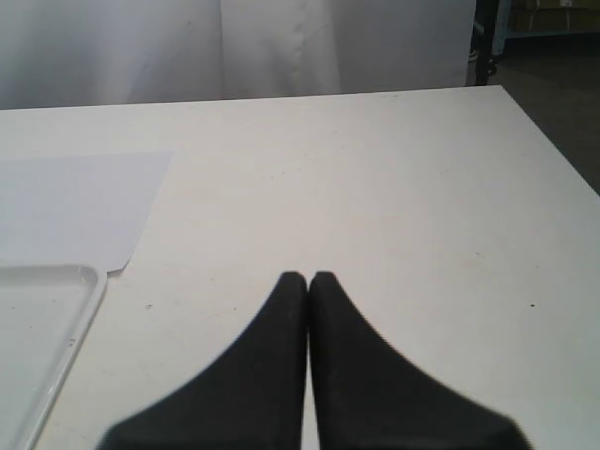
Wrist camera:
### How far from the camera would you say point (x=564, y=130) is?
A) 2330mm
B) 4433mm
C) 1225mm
A)

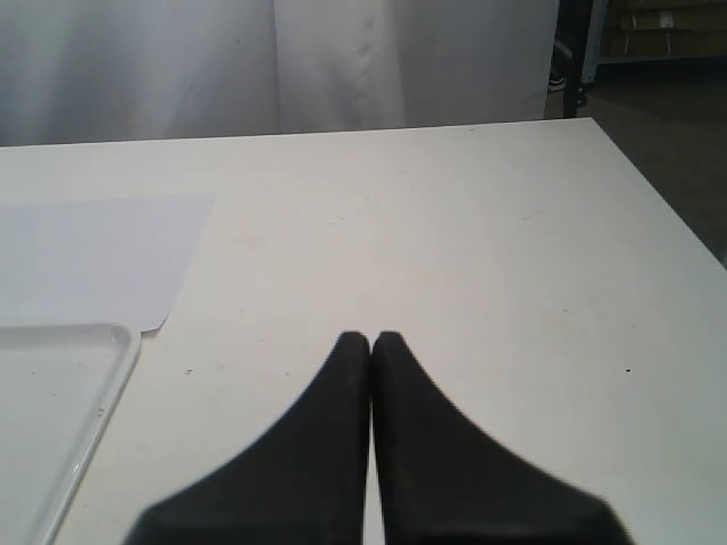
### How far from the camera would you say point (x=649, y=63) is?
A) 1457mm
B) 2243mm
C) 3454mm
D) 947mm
C)

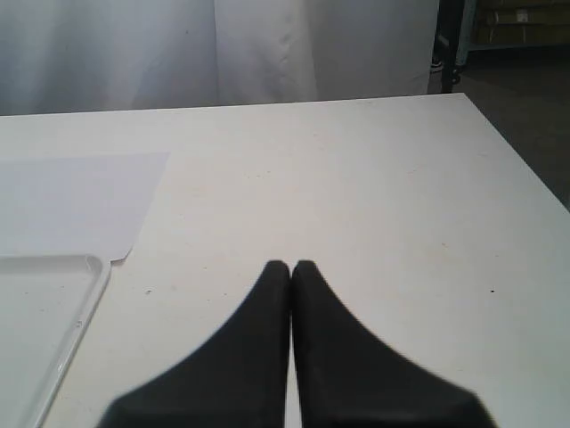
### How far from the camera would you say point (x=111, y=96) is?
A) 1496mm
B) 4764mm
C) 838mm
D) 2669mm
C)

